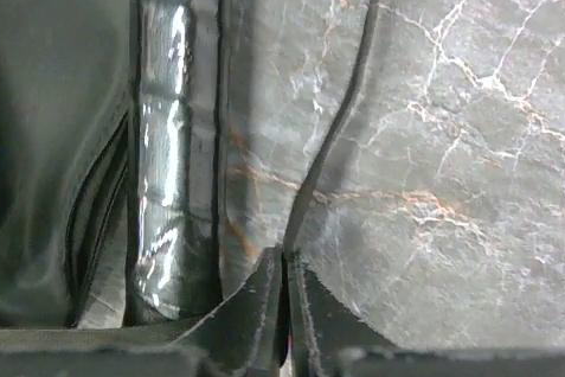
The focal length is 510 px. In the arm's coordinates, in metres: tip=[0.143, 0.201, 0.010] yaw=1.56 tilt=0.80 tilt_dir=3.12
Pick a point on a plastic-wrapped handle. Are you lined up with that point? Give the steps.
Plastic-wrapped handle: pixel (172, 151)
Where the gripper would land if lowered straight down: (285, 253)
Gap right in the picture ≈ -0.027 m
Gap up in the picture ≈ 0.031 m
Picture right, in the arm's axes = (cos(yaw), sin(yaw)) = (cos(1.56), sin(1.56)) = (0.011, 1.000)
Picture up, in the arm's axes = (-sin(yaw), cos(yaw)) = (-1.000, 0.011)
Move = gap right × picture right + gap up × picture up = -0.027 × (0.011, 1.000) + 0.031 × (-1.000, 0.011) = (-0.031, -0.027) m
Goal = tip + move = (0.143, 0.201) + (-0.031, -0.027) = (0.112, 0.174) m
Length of the move = √((-0.031)² + (-0.027)²) = 0.041 m
Lined up (within 0.02 m)? 0.041 ≥ 0.02, so no
